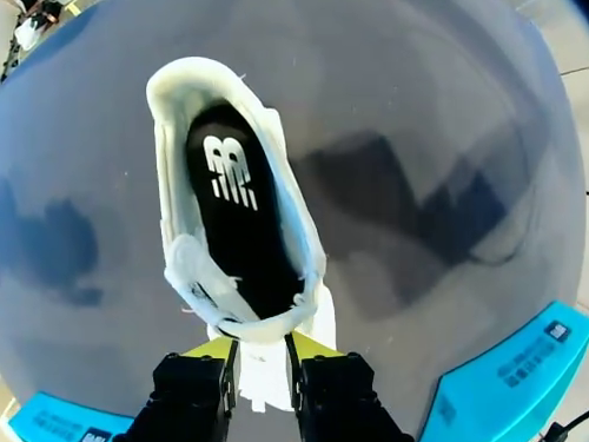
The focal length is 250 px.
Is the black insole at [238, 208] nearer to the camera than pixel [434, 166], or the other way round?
black insole at [238, 208]
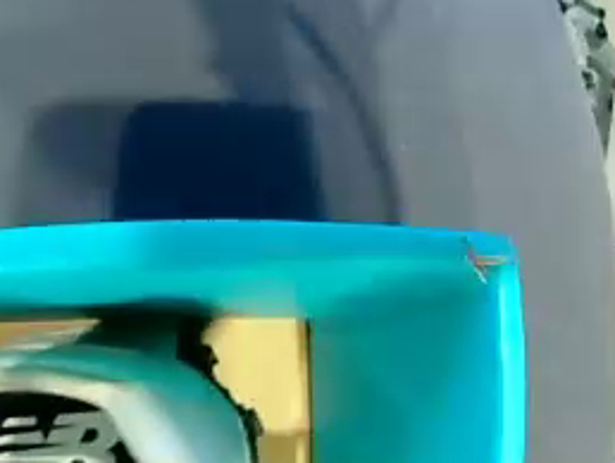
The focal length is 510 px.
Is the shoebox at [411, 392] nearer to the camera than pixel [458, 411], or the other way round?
pixel [458, 411]
